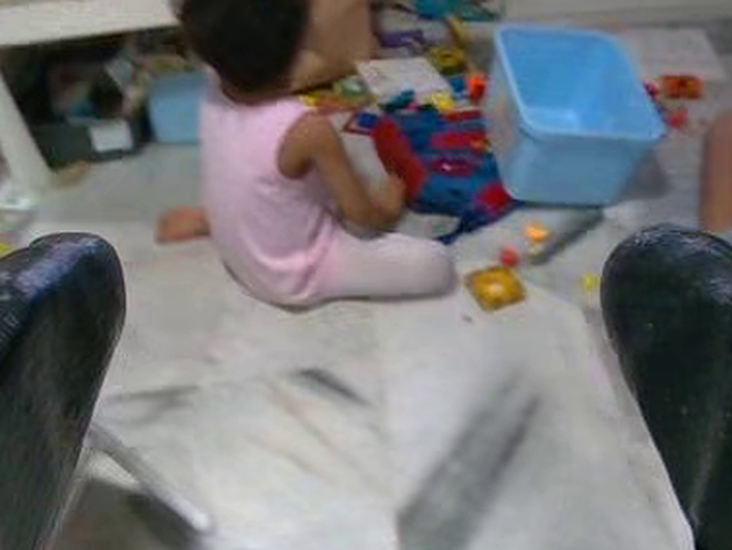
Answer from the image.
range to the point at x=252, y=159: 109.0 centimetres
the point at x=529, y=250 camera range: 130.0 centimetres
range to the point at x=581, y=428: 105.0 centimetres
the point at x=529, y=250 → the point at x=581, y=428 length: 34.5 centimetres
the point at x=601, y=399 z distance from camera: 108.1 centimetres
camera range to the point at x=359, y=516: 97.1 centimetres
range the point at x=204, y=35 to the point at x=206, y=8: 3.7 centimetres
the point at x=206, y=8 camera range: 98.5 centimetres
